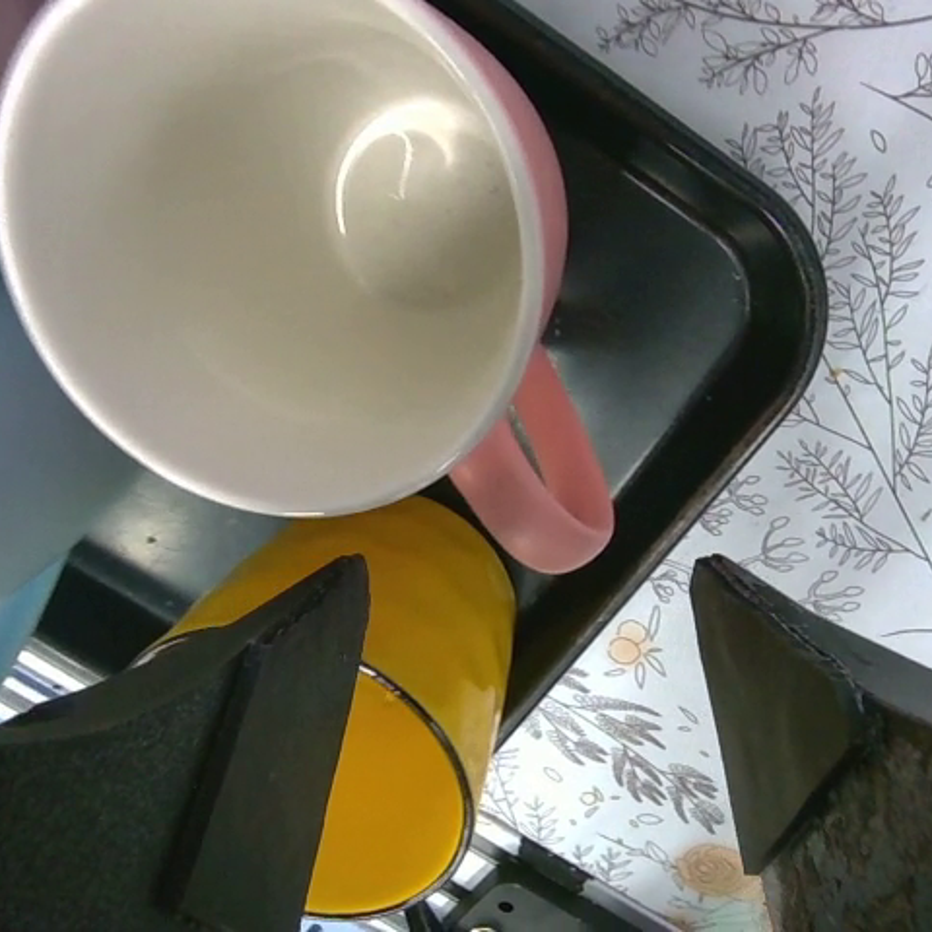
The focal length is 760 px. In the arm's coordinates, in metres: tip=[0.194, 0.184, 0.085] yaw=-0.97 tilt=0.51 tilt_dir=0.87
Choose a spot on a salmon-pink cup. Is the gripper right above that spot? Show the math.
Salmon-pink cup: pixel (278, 214)
Where the gripper would land: (572, 436)
Offset right in the image ~ -0.054 m
Offset up in the image ~ 0.065 m
Image right, in the arm's axes = (cos(yaw), sin(yaw)) = (cos(-0.97), sin(-0.97)) = (0.565, -0.825)
Image up, in the arm's axes = (-sin(yaw), cos(yaw)) = (0.825, 0.565)
Move = offset right * image right + offset up * image up = -0.054 * (0.565, -0.825) + 0.065 * (0.825, 0.565) = (0.023, 0.081) m
Target = tip + move = (0.194, 0.184) + (0.023, 0.081) = (0.217, 0.265) m
Length of the move = sqrt(0.023**2 + 0.081**2) = 0.084 m
Lined up (within 0.02 m)? 0.084 >= 0.02, so no
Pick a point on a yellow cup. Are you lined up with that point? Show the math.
Yellow cup: pixel (430, 694)
Where the gripper would land: (572, 436)
Offset right in the image ~ -0.022 m
Offset up in the image ~ -0.032 m
Image right, in the arm's axes = (cos(yaw), sin(yaw)) = (cos(-0.97), sin(-0.97)) = (0.565, -0.825)
Image up, in the arm's axes = (-sin(yaw), cos(yaw)) = (0.825, 0.565)
Move = offset right * image right + offset up * image up = -0.022 * (0.565, -0.825) + (-0.032) * (0.825, 0.565) = (-0.039, 0.000) m
Target = tip + move = (0.194, 0.184) + (-0.039, 0.000) = (0.155, 0.184) m
Length of the move = sqrt((-0.039)**2 + 0.000**2) = 0.039 m
Lined up (within 0.02 m)? 0.039 >= 0.02, so no
